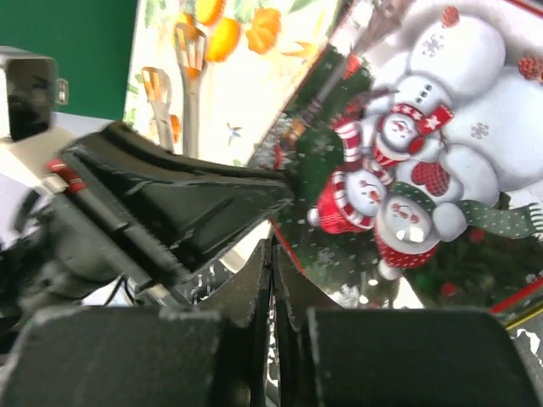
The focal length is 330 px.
What's the depth of the lid at x=424, y=170 in this frame?
a: 15.6 cm
b: 8.4 cm
a

As seen in the photo, which lies farther from the camera: the surface at x=512, y=260 or the surface at x=401, y=264?
a: the surface at x=401, y=264
b: the surface at x=512, y=260
a

How much greater is the camera distance to the surface at x=176, y=117 than to the surface at x=138, y=237?
a: 14.4 cm
b: 27.2 cm
b

Checking: how far is the surface at x=466, y=211 from my camera right now?
a: 14.2 cm
b: 8.5 cm
a

How much distance separates the camera from the surface at x=295, y=110?
a: 64.5 cm
b: 12.5 cm
c: 21.6 cm
d: 37.3 cm
c

In the actual world, the surface at x=466, y=211 is how far from the lid at x=424, y=170?
2.7 cm

I want to know how far the surface at x=230, y=301 is from the camera.
a: 14.0 cm
b: 24.2 cm
c: 41.7 cm
d: 8.1 cm
d

